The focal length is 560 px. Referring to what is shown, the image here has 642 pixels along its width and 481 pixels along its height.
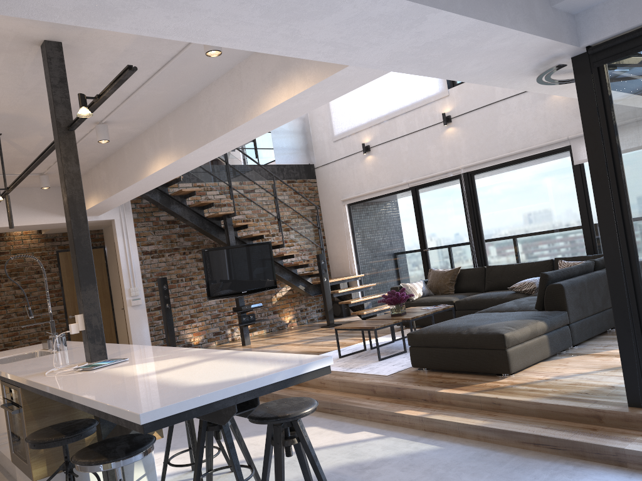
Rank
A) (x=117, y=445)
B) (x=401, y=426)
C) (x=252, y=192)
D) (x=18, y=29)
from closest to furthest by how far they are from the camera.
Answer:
(x=117, y=445)
(x=18, y=29)
(x=401, y=426)
(x=252, y=192)

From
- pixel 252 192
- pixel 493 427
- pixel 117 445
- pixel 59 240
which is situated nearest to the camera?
pixel 117 445

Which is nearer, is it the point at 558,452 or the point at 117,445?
the point at 117,445

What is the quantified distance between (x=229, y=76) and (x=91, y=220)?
4.54 meters

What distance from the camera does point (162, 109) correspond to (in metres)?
5.03

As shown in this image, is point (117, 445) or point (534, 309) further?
point (534, 309)

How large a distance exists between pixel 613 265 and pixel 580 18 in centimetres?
139

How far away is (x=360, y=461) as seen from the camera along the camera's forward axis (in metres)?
3.53

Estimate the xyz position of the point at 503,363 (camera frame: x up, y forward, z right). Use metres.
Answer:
(-0.87, 4.23, 1.39)

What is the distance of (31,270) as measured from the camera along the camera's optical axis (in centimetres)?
898

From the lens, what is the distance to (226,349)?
8341mm

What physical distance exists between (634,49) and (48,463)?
4.01 meters

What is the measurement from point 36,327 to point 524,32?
866cm

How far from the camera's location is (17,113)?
14.9 ft

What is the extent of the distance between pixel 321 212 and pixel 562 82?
23.9 ft

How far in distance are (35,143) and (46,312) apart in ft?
14.7

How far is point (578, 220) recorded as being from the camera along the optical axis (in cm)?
699

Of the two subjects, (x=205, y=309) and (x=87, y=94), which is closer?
(x=87, y=94)

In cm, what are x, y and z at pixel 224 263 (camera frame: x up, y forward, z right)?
(-21, 812, -142)

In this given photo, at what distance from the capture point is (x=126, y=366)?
9.55 feet

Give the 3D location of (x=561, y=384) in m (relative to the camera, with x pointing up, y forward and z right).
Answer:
(-0.94, 3.84, 1.66)

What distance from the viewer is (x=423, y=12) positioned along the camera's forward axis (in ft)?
7.51

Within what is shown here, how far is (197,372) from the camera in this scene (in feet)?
7.86
